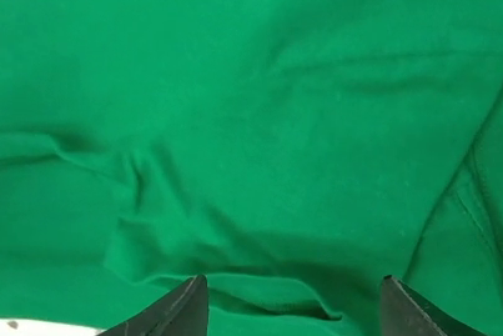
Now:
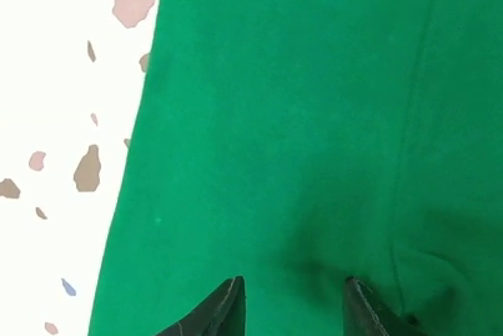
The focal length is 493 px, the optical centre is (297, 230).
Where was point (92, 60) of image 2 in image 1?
out of view
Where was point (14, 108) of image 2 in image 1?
out of view
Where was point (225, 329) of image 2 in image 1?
on the gripper
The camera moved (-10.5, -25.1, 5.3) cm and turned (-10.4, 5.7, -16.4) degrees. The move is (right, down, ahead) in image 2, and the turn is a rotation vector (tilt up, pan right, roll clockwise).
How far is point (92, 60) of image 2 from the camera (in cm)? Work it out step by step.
In image 1: out of view, so can't triangulate
Depth by eye ≈ 19.4 cm
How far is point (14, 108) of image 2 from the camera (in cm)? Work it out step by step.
In image 1: out of view, so can't triangulate
Depth by eye ≈ 22.1 cm
